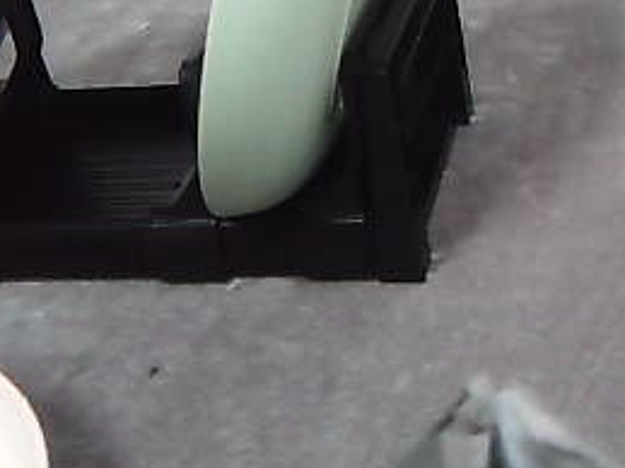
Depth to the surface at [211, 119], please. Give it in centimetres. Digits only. 30.1
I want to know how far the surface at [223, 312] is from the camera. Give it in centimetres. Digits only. 36.7
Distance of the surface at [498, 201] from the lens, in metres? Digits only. 0.386
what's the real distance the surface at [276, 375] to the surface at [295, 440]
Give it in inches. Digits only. 1.2
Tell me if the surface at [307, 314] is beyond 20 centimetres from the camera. yep
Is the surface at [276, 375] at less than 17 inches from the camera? yep
